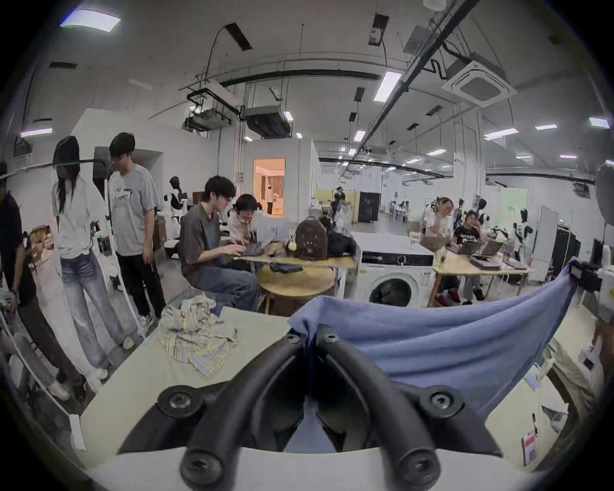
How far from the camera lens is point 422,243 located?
142.0cm

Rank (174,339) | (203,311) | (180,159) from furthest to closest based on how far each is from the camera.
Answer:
(180,159)
(203,311)
(174,339)

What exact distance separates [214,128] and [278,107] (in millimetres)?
2259

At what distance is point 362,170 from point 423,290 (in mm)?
6980

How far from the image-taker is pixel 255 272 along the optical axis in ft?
5.552

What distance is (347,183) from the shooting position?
7.338 meters

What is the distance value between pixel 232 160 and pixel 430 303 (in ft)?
19.427

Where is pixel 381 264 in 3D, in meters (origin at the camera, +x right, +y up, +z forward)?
(0.510, -0.126, 1.181)

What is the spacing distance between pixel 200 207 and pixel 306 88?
19.031 feet

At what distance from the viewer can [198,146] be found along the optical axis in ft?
14.101

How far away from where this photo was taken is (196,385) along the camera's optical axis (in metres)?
0.433

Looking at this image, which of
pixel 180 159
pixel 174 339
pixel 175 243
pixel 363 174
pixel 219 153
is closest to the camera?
pixel 174 339

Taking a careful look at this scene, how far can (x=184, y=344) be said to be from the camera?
573 mm

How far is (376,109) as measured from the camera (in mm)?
5338

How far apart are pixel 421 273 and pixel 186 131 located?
19.745ft

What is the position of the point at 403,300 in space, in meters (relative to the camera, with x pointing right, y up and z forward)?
(0.779, -0.438, 1.301)

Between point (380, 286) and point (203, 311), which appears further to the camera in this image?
point (380, 286)

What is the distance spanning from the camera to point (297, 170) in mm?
5626

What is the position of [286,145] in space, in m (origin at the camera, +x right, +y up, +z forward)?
(-0.679, 3.320, 5.397)

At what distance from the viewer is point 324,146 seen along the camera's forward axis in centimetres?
703.6

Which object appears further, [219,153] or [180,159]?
[219,153]

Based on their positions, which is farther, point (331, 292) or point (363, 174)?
point (363, 174)

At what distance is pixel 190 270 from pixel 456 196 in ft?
23.481
